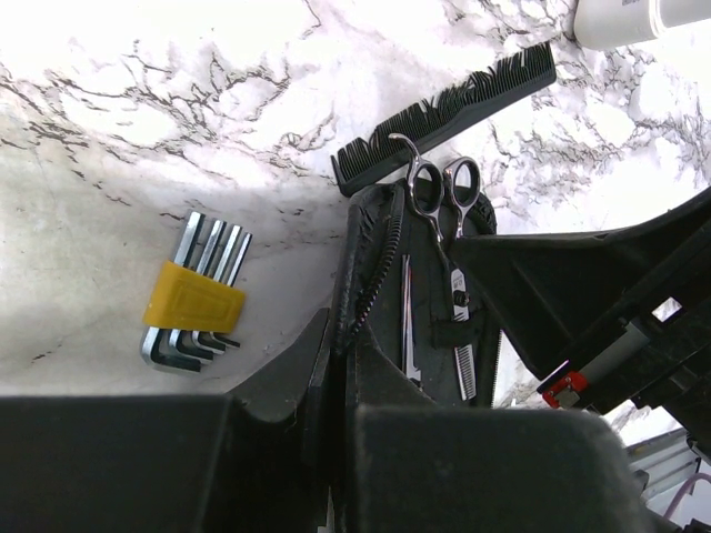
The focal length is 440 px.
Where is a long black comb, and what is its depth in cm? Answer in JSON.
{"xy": [430, 122], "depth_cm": 21.4}
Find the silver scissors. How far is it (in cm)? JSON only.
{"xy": [442, 180], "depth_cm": 21.9}
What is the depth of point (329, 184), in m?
0.190
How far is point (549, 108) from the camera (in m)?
0.273
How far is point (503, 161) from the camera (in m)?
0.257
